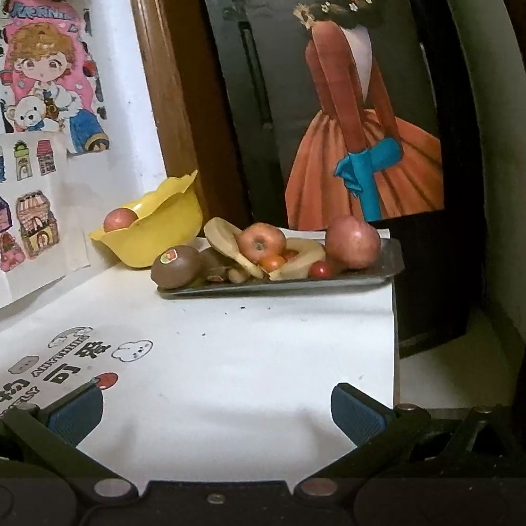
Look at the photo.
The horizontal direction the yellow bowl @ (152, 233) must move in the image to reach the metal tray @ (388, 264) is right.
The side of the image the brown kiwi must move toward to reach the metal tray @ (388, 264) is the right.
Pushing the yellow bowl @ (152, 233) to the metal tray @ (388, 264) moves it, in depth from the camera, closer
